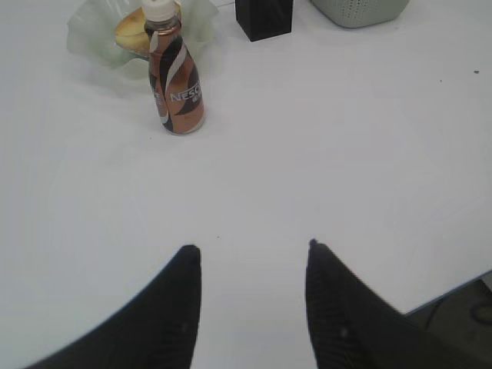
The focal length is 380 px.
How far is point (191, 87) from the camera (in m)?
0.441
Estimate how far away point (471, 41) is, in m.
0.597
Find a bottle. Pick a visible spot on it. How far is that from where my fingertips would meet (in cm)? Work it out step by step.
Where the fingertips would meet: at (253, 271), depth ≈ 12.0 cm
Bottle: at (173, 72), depth ≈ 41.8 cm
Forward = object depth − fingertip depth = 41.8 − 12.0 = 29.8 cm
Right of the fingertips ≈ -8.3 cm
Down from the fingertips ≈ -14.1 cm
Straight-line distance = √(forward² + right² + down²) = √(29.8² + (-8.3)² + (-14.1)²) = 34.0 cm
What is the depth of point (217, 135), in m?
0.486
